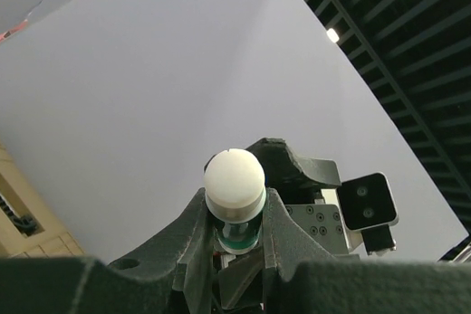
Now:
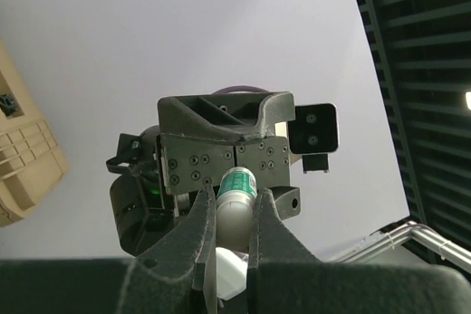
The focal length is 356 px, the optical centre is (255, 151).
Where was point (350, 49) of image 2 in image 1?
[343, 84]
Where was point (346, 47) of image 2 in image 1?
[338, 84]
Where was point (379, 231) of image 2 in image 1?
[443, 259]
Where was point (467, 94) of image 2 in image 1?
out of view
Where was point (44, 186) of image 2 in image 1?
hidden
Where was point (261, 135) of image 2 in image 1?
moved
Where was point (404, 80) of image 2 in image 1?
[425, 102]
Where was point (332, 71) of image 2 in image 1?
[332, 109]
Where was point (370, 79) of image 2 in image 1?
[373, 106]
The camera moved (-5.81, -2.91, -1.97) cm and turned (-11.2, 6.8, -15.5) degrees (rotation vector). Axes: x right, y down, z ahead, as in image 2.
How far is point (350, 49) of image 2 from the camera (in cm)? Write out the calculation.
Match in image 1: (343, 84)
Lens distortion: small
Corrected for the turn = (343, 84) rotated by (11.2, -6.8, 15.5) degrees = (327, 33)
Parallax in x = 327 − 350 = -23 px
Pixels from centre = 327 − 255 = 72 px
Depth = (focal length × move right − pixels from centre × move ahead) ÷ parallax = (356 × (-5.81) − 72 × (-1.97)) ÷ (-23) = (-2068.36 − (-141.84)) ÷ (-23) = -1926.52 ÷ (-23) = 83.8 cm
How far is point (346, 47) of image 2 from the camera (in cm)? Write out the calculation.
Match in image 1: (338, 84)
Lens distortion: small
Corrected for the turn = (338, 84) rotated by (11.2, -6.8, 15.5) degrees = (323, 32)
Parallax in x = 323 − 346 = -23 px
Pixels from centre = 323 − 255 = 68 px
Depth = (focal length × move right − pixels from centre × move ahead) ÷ parallax = (356 × (-5.81) − 68 × (-1.97)) ÷ (-23) = (-2068.36 − (-133.96)) ÷ (-23) = -1934.4 ÷ (-23) = 84.1 cm
